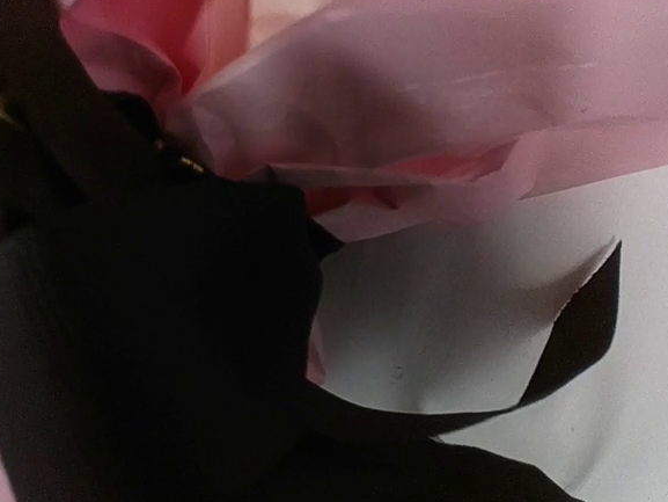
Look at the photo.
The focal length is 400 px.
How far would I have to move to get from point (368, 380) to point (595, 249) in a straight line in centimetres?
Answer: 8.1
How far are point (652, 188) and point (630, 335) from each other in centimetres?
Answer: 5.1
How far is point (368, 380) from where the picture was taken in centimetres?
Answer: 10.8
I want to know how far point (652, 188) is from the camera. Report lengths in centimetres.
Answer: 10.7
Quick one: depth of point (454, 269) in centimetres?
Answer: 10.8
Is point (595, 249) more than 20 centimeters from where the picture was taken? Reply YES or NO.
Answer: NO
